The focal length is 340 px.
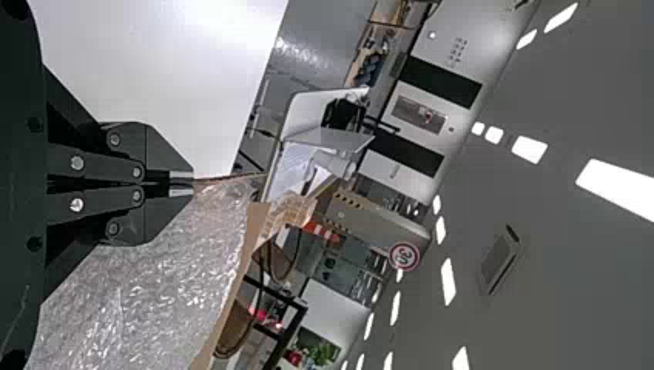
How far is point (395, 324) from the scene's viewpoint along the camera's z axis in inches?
298.95

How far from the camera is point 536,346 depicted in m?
2.718

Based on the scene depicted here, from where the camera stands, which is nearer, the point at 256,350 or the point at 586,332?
the point at 586,332

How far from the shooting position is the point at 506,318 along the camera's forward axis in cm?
333.9

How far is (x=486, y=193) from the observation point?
5.857 m

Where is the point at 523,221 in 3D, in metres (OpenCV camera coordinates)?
(2.353, 0.450, 3.977)

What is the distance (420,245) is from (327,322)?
4.646 metres

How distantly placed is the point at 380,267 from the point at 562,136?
9064 millimetres

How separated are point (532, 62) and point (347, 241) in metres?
8.019

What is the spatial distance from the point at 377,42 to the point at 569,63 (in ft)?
9.528

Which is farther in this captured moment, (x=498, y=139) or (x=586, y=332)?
(x=498, y=139)

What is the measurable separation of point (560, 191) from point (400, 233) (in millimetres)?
5046

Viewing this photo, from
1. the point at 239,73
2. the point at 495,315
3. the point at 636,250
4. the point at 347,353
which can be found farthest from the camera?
the point at 347,353

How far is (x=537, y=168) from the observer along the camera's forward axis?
4305 millimetres

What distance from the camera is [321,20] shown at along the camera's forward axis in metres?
3.120

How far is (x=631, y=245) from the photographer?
2.250m

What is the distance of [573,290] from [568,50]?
4407 millimetres

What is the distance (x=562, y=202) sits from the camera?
333.5 centimetres

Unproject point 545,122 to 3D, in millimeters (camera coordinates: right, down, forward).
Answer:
(3165, -892, 4810)

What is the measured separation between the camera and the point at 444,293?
17.677 ft

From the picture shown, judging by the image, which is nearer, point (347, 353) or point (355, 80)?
point (355, 80)

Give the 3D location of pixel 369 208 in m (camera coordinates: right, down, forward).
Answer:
(1.075, 0.644, 8.566)

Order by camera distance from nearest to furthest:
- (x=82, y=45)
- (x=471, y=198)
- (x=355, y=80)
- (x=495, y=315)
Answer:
(x=82, y=45)
(x=495, y=315)
(x=355, y=80)
(x=471, y=198)
